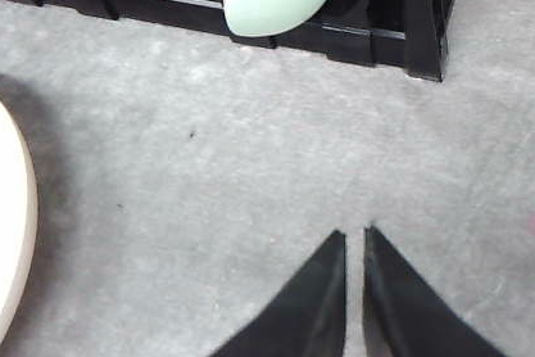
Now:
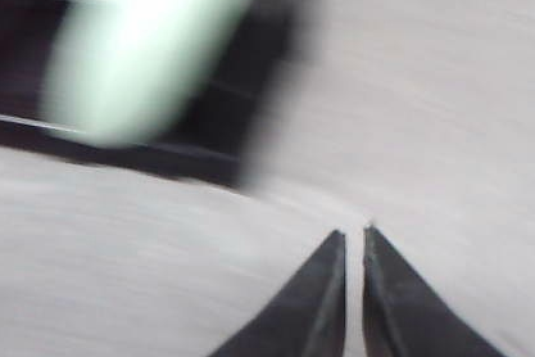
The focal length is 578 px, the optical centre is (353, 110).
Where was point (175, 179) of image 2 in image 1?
[349, 63]
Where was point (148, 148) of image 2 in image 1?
[312, 27]
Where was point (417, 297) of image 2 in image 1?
on the gripper
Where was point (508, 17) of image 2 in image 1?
out of view
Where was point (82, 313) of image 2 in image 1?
[263, 216]
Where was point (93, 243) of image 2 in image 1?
[267, 137]
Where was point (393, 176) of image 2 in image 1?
out of view
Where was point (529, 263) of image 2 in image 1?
out of view
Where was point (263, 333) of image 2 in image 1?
on the gripper
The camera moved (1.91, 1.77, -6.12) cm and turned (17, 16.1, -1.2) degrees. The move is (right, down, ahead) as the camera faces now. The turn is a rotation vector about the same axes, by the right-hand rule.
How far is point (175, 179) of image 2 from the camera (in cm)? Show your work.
Match in image 1: (349, 63)
Lens distortion: small
Corrected for the turn = (349, 63) rotated by (-17, -16.1, 1.2) degrees = (178, 238)
Parallax in y = 238 - 179 = 59 px
Pixels from centre = 238 - 110 = 128 px
Depth = (focal length * move down - pixels from centre * move ahead) / parallax = (578 * 1.77 - 128 * (-6.12)) / 59 = (1023.06 - (-783.36)) / 59 = 1806.42 / 59 = 30.6 cm
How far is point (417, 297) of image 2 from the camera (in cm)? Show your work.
Match in image 1: it moves with the camera, so can't triangulate
Estimated depth ≈ 9.3 cm
